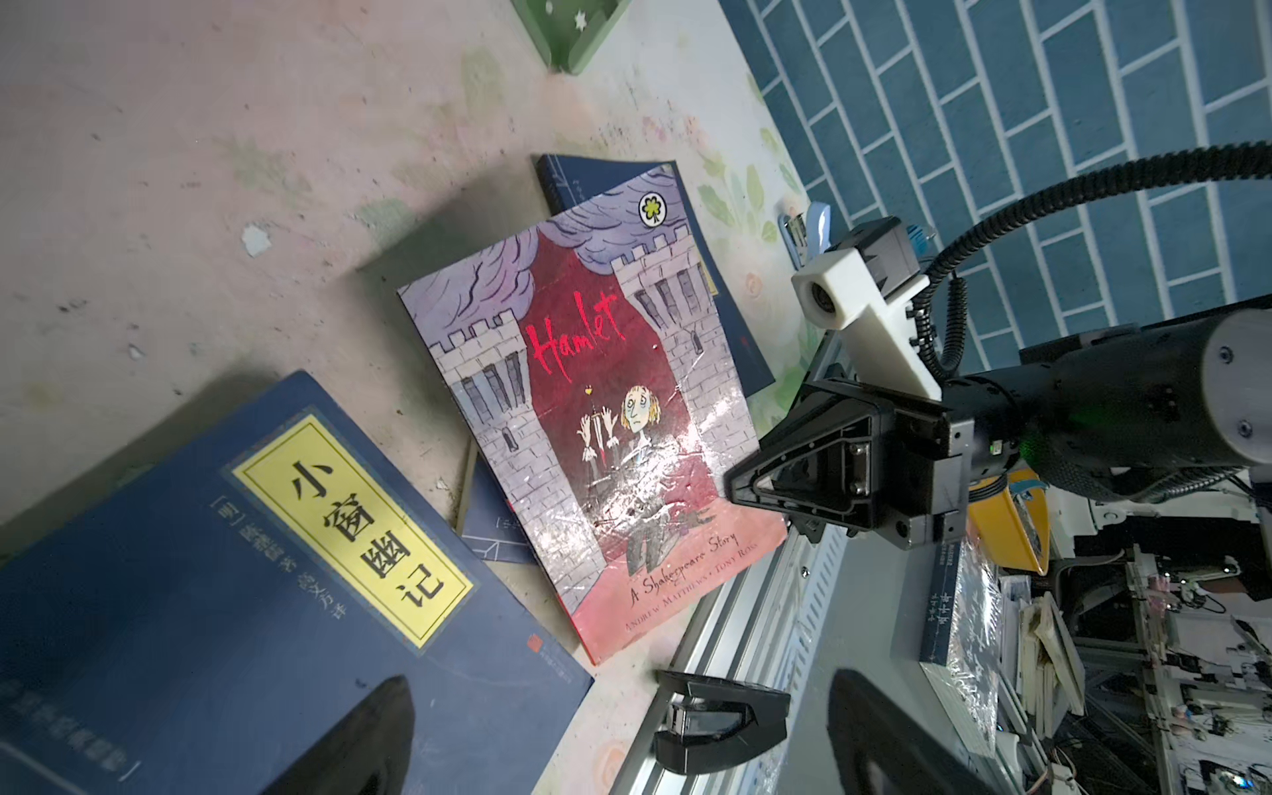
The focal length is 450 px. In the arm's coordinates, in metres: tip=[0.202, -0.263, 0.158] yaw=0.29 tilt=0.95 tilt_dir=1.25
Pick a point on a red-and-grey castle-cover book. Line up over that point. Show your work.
Red-and-grey castle-cover book: pixel (572, 332)
Spot straight below the gripper: (428, 632)
Offset right in the image ≈ 0.034 m
Offset up in the image ≈ 0.119 m
Image right, in the arm's axes = (cos(yaw), sin(yaw)) = (cos(0.29), sin(0.29)) = (0.958, 0.286)
Image up, in the arm's axes = (-sin(yaw), cos(yaw)) = (-0.286, 0.958)
Move = offset right × image right + offset up × image up = 0.034 × (0.958, 0.286) + 0.119 × (-0.286, 0.958) = (-0.001, 0.124) m
New position = tip + move = (0.202, -0.263) + (-0.001, 0.124) = (0.201, -0.139) m
Length of the move = √((-0.001)² + 0.124²) = 0.124 m
Already lined up (within 0.02 m)? 0.124 ≥ 0.02, so no
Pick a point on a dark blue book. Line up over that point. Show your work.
Dark blue book: pixel (258, 631)
Spot straight below the gripper: (428, 632)
Offset right in the image ≈ -0.057 m
Offset up in the image ≈ 0.005 m
Image right, in the arm's axes = (cos(yaw), sin(yaw)) = (cos(0.29), sin(0.29)) = (0.958, 0.286)
Image up, in the arm's axes = (-sin(yaw), cos(yaw)) = (-0.286, 0.958)
Move = offset right × image right + offset up × image up = -0.057 × (0.958, 0.286) + 0.005 × (-0.286, 0.958) = (-0.056, -0.012) m
New position = tip + move = (0.202, -0.263) + (-0.056, -0.012) = (0.146, -0.275) m
Length of the move = √((-0.056)² + (-0.012)²) = 0.057 m
Already lined up (within 0.02 m)? 0.057 ≥ 0.02, so no
